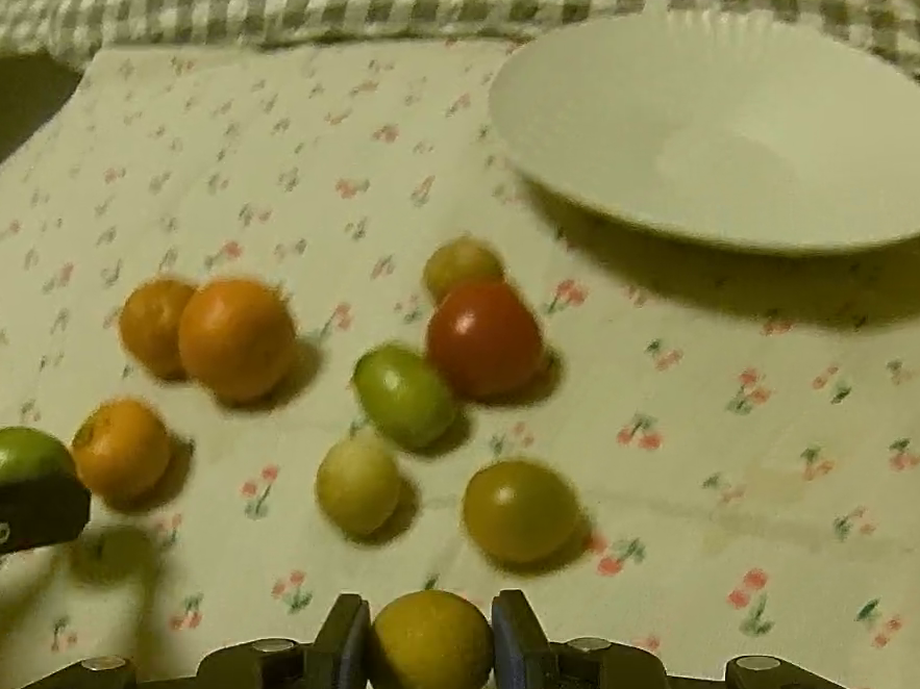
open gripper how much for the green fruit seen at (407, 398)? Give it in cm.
3.4 cm.
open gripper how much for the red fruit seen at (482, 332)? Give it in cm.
3.5 cm.
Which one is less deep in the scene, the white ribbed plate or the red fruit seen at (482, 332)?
The red fruit.
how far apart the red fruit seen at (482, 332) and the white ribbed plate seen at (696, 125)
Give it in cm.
18.8 cm.
